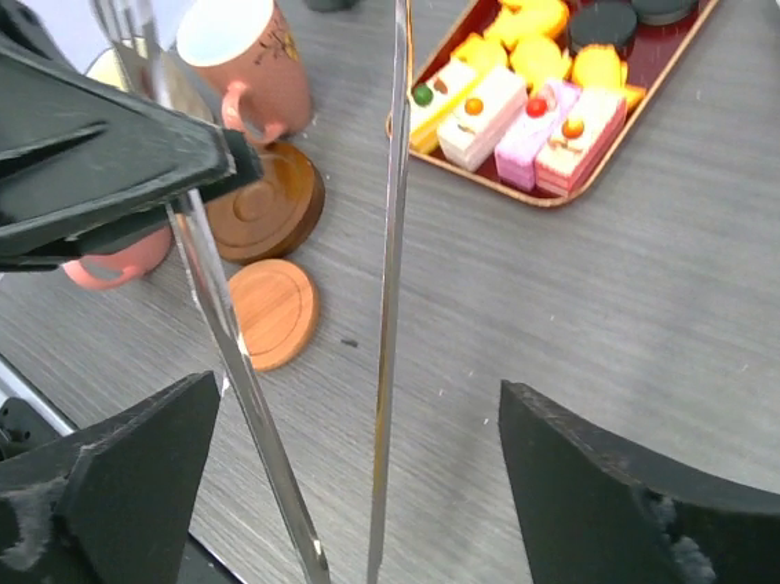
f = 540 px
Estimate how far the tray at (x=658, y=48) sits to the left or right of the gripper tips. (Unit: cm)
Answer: right by 20.9cm
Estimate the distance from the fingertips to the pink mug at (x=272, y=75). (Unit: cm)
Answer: approximately 34.3cm
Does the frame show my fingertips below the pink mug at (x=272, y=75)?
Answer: yes
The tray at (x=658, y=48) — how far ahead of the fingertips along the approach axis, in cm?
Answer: approximately 31.4cm
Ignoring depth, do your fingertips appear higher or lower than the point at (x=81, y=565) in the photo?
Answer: higher
